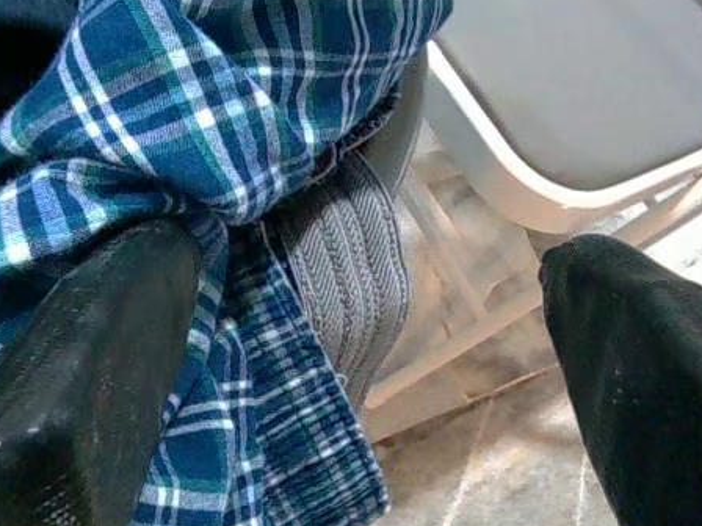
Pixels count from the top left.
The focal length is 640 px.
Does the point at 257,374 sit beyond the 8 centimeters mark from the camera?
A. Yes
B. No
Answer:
A
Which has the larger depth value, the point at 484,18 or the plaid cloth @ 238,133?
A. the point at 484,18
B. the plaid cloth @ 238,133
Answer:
A
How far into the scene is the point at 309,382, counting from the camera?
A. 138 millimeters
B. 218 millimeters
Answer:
A
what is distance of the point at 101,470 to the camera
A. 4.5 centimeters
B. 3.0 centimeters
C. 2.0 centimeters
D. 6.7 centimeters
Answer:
D
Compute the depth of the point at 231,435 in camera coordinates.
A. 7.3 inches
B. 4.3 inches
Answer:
B
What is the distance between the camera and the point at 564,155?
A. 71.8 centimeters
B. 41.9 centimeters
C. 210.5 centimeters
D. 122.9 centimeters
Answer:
B
